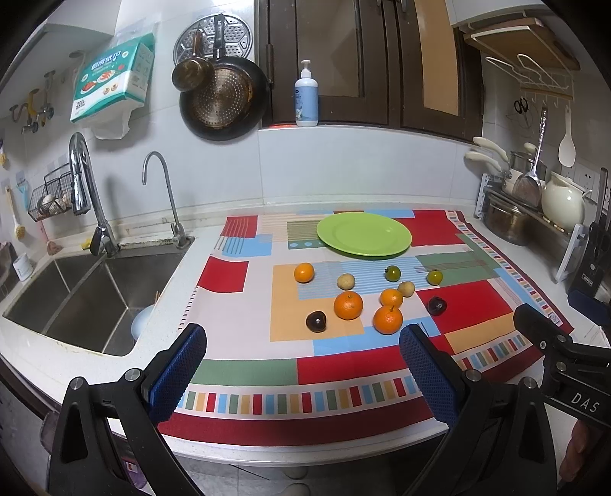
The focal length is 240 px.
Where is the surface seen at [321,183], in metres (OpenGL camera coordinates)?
(0.050, 0.203, -0.605)

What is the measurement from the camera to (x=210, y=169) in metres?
0.56

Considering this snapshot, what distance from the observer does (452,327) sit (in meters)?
0.29

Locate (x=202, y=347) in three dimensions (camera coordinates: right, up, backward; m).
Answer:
(-0.048, -0.042, -0.100)

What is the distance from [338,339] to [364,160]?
1.577 feet

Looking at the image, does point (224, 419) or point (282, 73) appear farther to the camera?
point (282, 73)

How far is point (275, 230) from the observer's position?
0.57 meters

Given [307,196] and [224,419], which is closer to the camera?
[224,419]

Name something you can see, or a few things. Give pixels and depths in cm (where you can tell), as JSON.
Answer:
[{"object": "steel sink", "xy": [80, 294]}, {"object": "patchwork cloth", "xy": [244, 317], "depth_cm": 33.1}, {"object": "empty green plate", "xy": [364, 234], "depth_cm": 53.7}]

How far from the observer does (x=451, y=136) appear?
0.59 m

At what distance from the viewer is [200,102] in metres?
0.42

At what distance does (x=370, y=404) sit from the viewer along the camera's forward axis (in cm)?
21.0

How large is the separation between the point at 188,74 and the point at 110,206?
19.79 inches

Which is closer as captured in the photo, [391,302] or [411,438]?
[411,438]

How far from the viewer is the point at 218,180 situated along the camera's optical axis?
1.888ft

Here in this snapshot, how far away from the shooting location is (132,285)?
0.58 metres

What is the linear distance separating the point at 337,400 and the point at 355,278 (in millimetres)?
226

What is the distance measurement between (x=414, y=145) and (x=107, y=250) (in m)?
0.96
